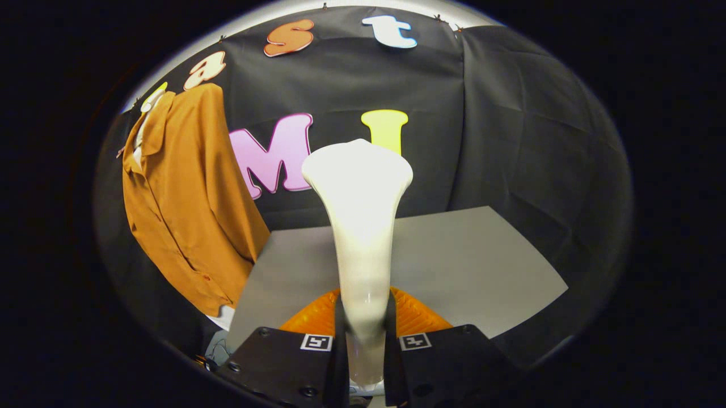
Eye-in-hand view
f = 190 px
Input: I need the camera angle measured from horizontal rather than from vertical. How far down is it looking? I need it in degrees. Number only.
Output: 32
